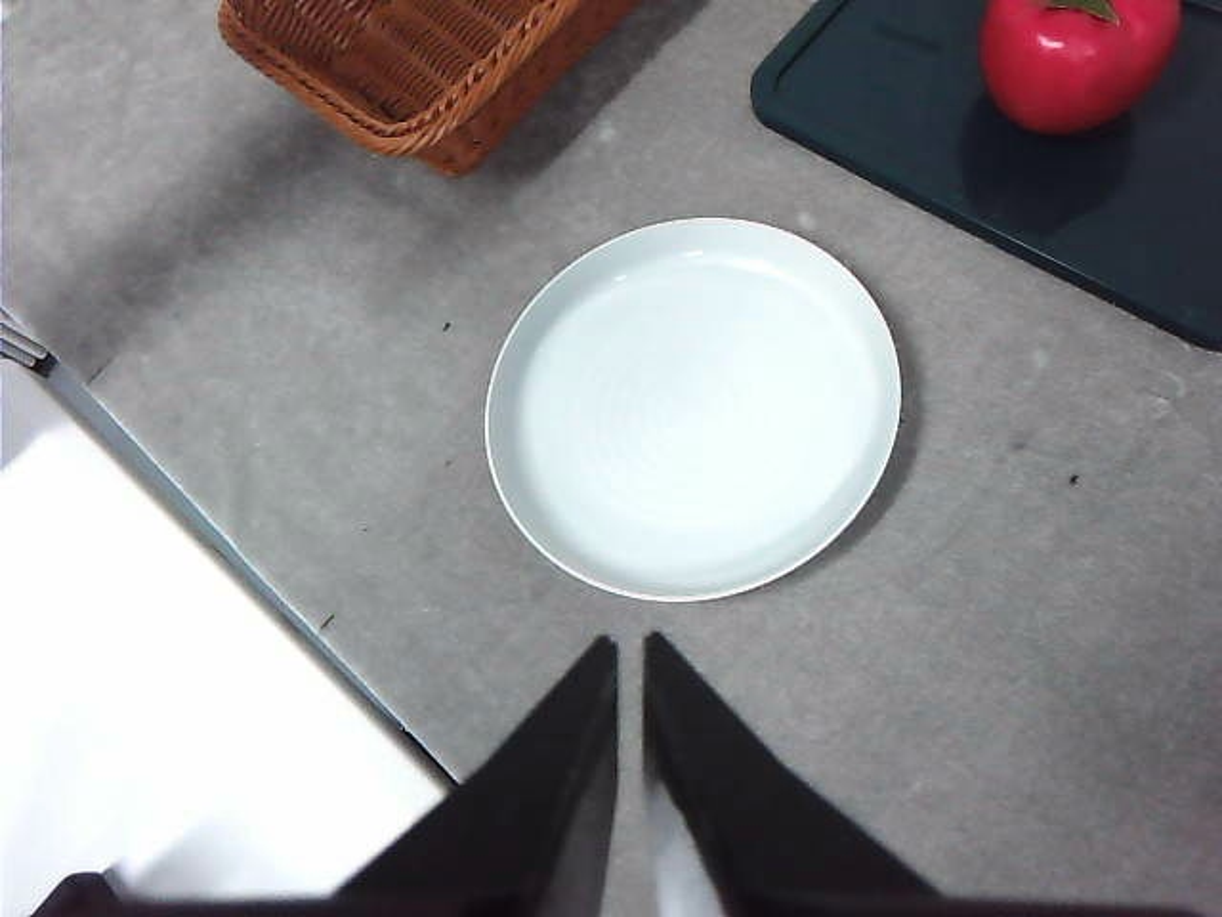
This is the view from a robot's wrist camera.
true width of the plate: 185 mm
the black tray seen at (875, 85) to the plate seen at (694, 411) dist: 194 mm
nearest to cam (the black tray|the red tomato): the red tomato
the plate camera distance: 393 mm
